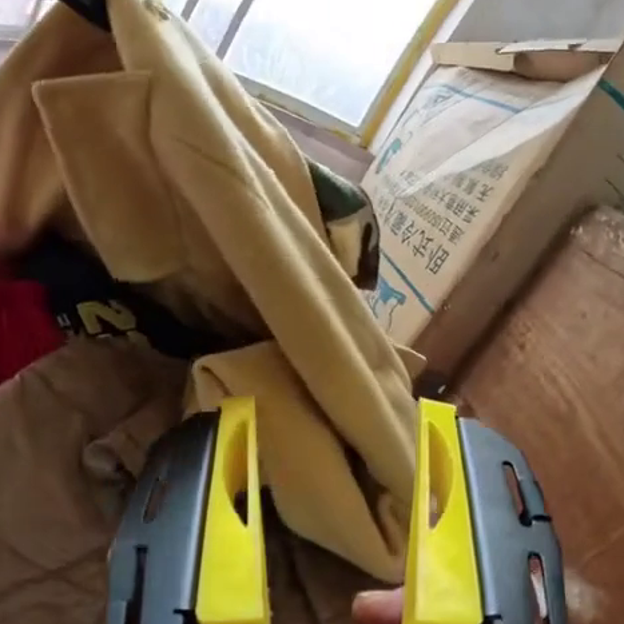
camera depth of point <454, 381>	0.873 meters
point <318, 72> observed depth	1.856 meters
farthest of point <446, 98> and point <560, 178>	point <446, 98>
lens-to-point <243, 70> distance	1.785 meters
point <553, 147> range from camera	0.694 meters
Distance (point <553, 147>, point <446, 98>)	0.771 meters
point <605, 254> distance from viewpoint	0.630 meters
